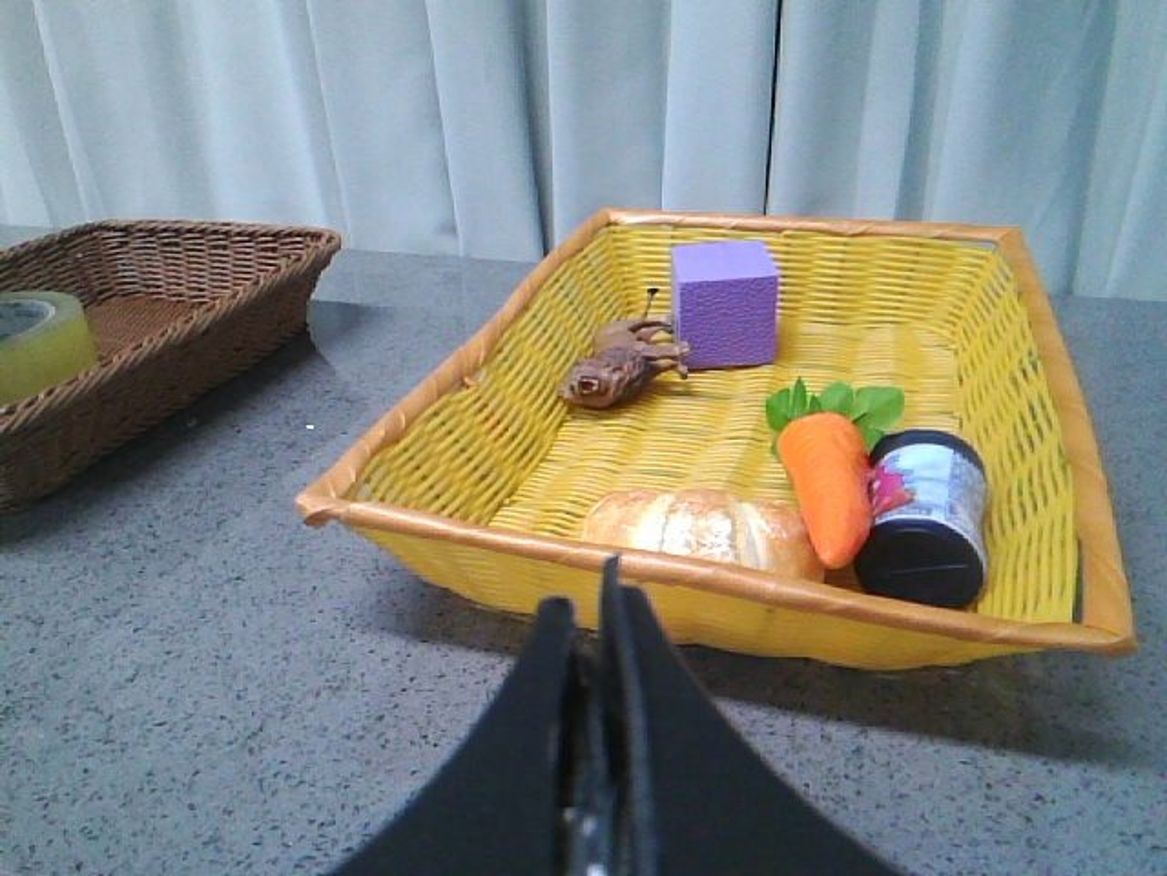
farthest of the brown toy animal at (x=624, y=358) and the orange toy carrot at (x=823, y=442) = the brown toy animal
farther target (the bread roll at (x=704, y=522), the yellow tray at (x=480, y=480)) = the yellow tray
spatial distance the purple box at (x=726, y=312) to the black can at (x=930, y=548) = 237 millimetres
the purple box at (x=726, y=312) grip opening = 61 millimetres
